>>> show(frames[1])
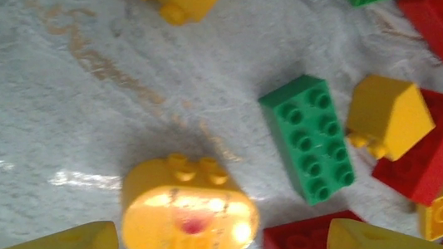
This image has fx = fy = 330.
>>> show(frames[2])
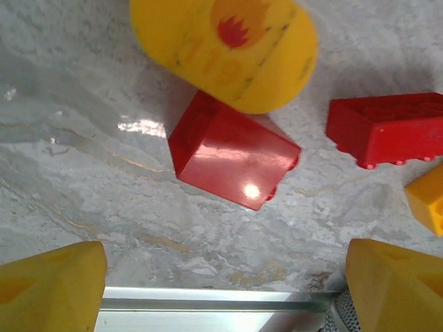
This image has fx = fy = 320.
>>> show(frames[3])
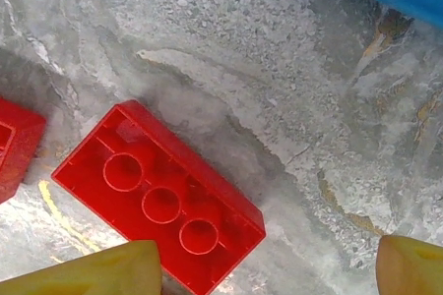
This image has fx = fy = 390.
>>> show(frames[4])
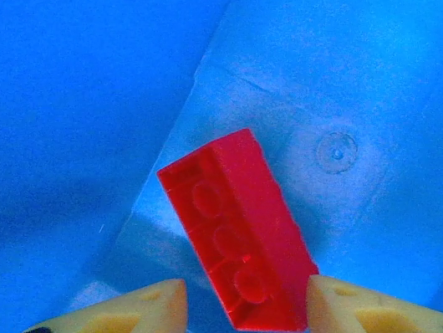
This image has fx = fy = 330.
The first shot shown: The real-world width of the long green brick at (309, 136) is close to 1.3 inches.
